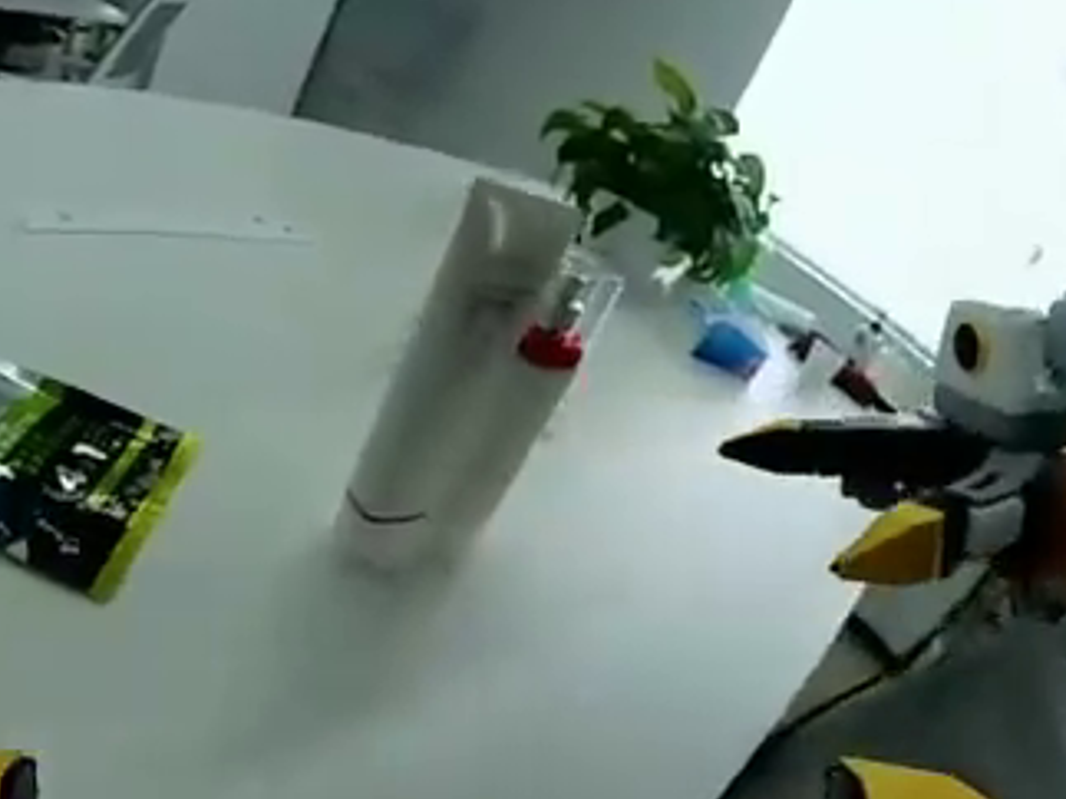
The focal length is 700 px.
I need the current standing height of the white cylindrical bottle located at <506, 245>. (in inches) 7.0
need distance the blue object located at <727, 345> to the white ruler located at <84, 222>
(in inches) 31.7
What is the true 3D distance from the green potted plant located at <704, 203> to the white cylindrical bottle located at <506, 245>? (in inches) 33.5
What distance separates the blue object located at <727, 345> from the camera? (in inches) 35.7
